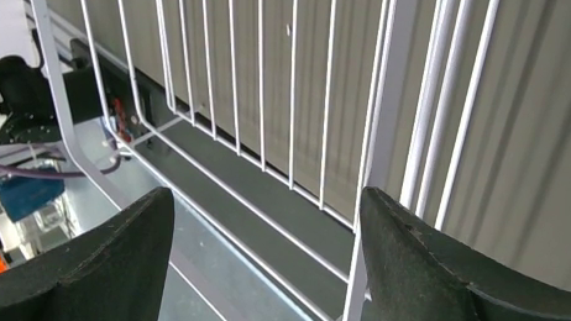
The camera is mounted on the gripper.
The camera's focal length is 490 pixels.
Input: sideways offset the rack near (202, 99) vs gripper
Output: left: 6 centimetres
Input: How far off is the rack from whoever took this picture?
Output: 44 centimetres
